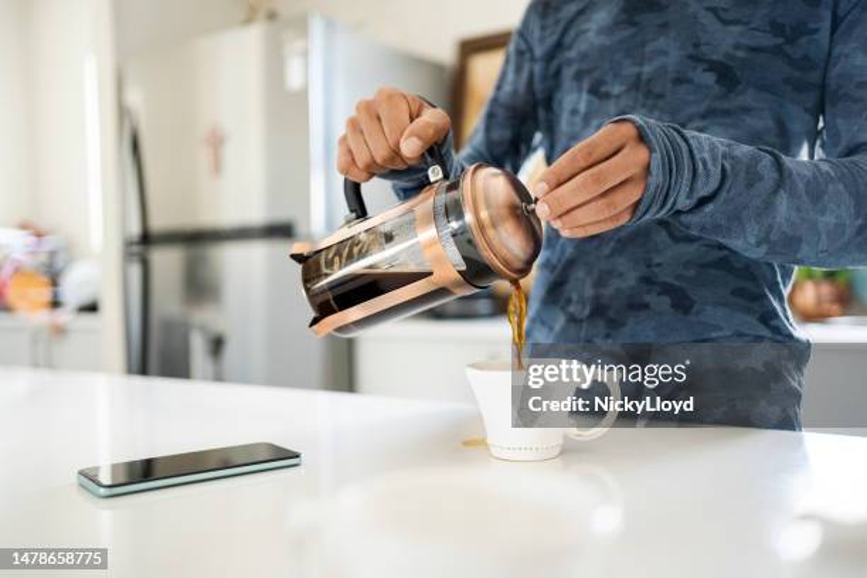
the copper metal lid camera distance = 96cm
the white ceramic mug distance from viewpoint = 101cm
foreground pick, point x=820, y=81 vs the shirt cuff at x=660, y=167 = the shirt cuff at x=660, y=167
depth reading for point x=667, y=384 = 126cm
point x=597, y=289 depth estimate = 131cm
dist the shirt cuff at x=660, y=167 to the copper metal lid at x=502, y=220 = 13cm
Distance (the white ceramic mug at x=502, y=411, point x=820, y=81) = 52cm
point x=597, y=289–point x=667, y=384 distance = 13cm
